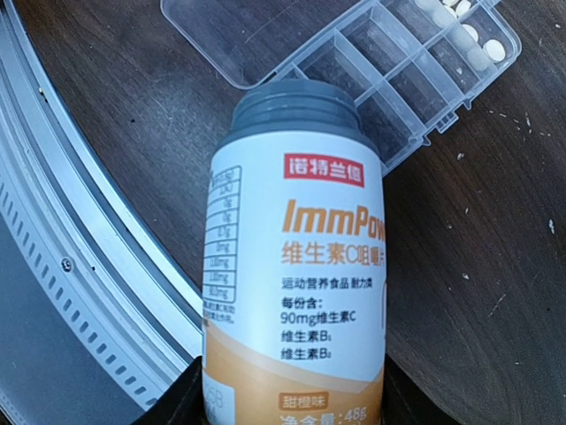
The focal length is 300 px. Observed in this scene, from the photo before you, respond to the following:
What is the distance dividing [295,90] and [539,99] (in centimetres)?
14.6

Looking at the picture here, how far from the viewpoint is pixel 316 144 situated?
6.8 centimetres

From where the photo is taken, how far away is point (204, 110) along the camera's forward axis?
14.8 cm

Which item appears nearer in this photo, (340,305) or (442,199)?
(340,305)

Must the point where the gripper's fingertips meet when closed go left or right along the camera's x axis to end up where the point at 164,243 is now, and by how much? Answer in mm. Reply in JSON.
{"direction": "left", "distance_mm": 72}

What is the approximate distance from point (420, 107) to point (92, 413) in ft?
1.203

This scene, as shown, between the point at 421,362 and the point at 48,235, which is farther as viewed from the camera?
the point at 48,235

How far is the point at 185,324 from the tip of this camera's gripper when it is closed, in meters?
0.102

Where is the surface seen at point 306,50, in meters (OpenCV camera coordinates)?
(0.009, -0.078, 0.133)

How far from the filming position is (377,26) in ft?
0.406

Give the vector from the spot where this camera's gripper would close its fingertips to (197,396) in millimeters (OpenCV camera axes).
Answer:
(-27, -2, -20)

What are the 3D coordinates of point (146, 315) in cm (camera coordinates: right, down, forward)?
(-9.2, 6.9, 17.3)

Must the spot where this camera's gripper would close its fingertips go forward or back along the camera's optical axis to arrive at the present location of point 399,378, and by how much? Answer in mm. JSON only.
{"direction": "back", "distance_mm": 19}

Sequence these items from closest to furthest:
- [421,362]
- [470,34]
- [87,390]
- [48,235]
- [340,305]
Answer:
1. [340,305]
2. [470,34]
3. [421,362]
4. [48,235]
5. [87,390]

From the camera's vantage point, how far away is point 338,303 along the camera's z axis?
62mm

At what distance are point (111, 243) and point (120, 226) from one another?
0.014 m

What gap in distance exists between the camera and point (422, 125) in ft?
0.385

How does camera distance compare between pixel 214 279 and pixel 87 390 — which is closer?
pixel 214 279

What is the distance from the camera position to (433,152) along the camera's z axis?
0.440ft

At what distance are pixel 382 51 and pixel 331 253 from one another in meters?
0.114

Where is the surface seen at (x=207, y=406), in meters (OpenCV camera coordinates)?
(-0.021, 0.052, 0.066)

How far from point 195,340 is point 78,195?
124 millimetres

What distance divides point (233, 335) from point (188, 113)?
125 millimetres

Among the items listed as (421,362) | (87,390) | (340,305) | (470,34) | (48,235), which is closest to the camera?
(340,305)

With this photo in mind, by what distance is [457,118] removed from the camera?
0.117 meters

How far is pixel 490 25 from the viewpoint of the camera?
0.367 ft

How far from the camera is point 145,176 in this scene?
15.9 cm
